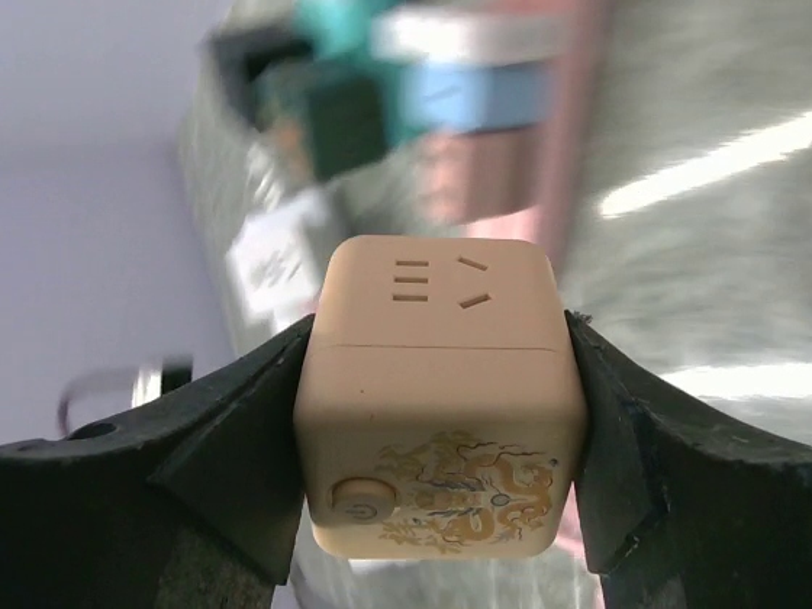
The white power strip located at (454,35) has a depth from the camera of 0.228 meters.
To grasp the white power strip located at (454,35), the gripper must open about 0.022 meters.
